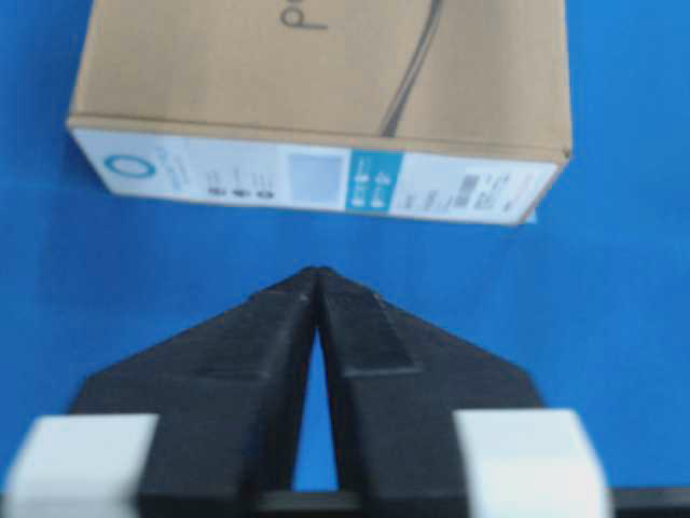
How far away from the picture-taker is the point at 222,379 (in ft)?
0.30

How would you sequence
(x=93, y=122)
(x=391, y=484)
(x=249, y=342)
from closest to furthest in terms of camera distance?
1. (x=391, y=484)
2. (x=249, y=342)
3. (x=93, y=122)

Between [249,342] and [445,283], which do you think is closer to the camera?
[249,342]

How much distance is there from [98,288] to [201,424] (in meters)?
0.27

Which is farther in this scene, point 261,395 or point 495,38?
point 495,38

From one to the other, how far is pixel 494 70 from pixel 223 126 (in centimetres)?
11.7

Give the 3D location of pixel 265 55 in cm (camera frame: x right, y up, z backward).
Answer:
(-2.8, 8.4, -29.0)

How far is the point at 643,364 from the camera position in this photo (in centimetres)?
33.1

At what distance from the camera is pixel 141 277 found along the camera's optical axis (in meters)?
0.33

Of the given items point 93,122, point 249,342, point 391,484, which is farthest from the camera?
point 93,122

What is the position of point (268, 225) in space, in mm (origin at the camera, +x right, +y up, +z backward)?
(-31, 15, -345)

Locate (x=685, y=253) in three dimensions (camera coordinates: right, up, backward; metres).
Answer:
(0.180, 0.001, -0.348)

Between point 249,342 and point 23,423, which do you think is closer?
point 249,342

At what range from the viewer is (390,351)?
4.09 inches

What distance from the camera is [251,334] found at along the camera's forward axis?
0.11 metres

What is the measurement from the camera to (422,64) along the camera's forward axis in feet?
0.95

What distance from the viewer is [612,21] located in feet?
1.27

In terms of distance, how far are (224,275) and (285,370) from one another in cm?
23.2

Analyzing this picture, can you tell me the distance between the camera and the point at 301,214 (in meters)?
0.35

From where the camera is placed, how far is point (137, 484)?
69 millimetres

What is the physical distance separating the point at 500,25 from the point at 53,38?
23.7 cm

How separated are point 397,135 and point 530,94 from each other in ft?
0.20

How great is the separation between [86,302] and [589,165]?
0.865ft
